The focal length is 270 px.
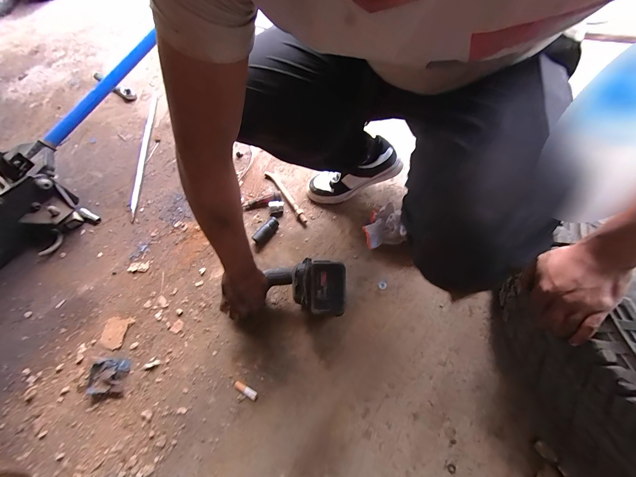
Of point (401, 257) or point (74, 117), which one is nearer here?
point (401, 257)

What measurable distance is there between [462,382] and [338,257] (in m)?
0.367

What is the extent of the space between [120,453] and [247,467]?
242 millimetres

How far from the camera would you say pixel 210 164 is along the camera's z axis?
0.365 m

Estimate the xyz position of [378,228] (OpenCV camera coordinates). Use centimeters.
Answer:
(15.2, -2.6, 67.9)

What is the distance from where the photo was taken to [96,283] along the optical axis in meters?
0.680

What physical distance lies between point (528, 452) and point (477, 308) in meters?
0.257

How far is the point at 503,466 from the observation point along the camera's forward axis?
461mm

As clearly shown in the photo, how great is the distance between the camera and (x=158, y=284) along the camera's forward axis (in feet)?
2.187

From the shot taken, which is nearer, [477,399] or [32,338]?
[477,399]

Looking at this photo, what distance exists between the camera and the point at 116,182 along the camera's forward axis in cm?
83.8

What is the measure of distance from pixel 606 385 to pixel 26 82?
1.903m

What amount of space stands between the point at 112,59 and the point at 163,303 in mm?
1193

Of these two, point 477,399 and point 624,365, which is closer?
point 624,365

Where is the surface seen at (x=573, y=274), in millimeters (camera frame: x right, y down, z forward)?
(350, 50, 367)

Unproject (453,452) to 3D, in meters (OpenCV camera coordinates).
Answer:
(0.242, 0.382, 0.478)

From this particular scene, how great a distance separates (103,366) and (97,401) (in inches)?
2.67

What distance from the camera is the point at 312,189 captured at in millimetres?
737

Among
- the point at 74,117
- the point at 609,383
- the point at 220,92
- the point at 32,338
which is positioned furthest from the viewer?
the point at 74,117

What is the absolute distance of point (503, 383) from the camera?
53.1cm

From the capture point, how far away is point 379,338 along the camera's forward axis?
0.588m

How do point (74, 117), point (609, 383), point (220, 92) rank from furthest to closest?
1. point (74, 117)
2. point (609, 383)
3. point (220, 92)

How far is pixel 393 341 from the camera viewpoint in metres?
0.582
